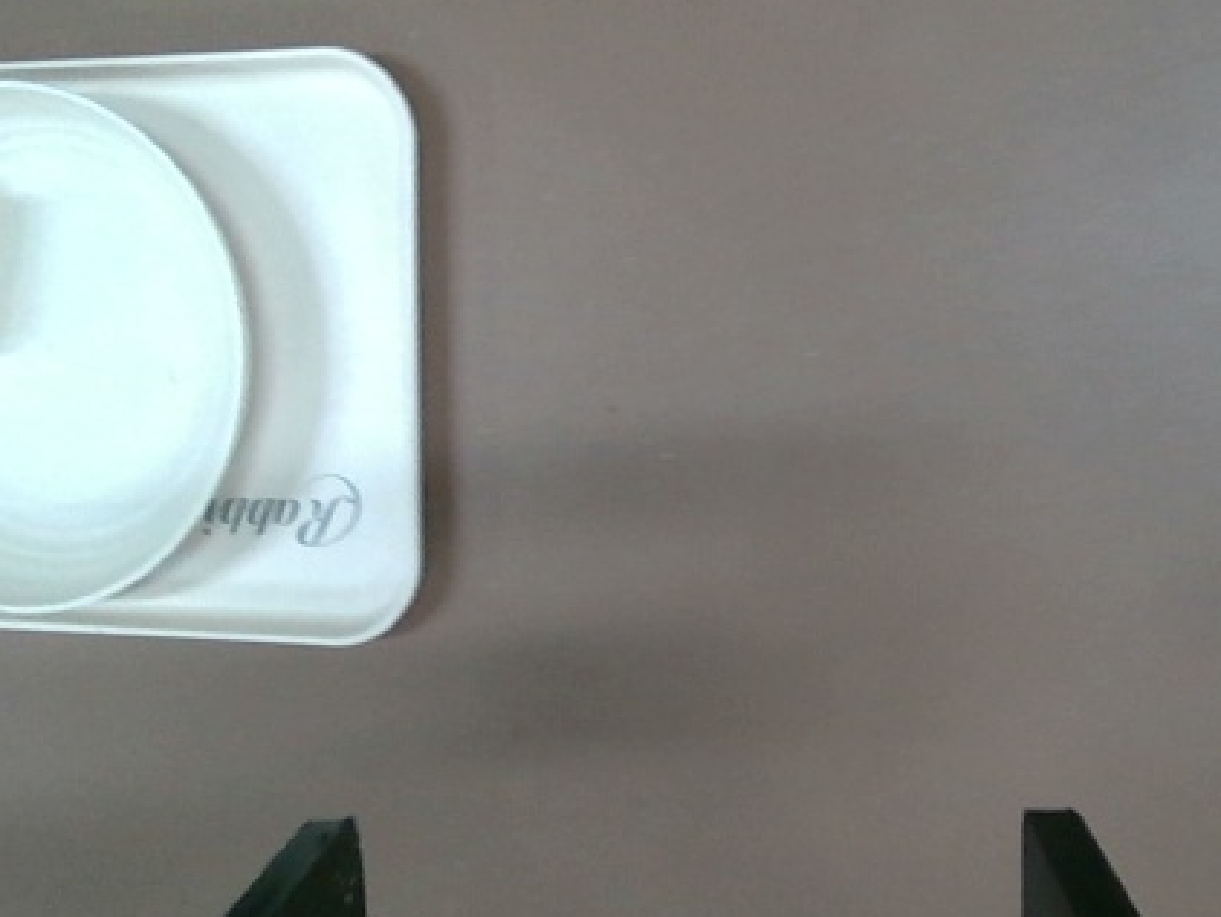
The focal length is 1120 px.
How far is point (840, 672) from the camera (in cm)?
39.4
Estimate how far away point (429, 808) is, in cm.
42.3
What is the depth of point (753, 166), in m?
0.39
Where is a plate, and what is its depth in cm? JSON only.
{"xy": [30, 467], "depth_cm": 43.9}
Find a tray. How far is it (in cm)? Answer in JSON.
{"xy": [293, 140], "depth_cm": 41.2}
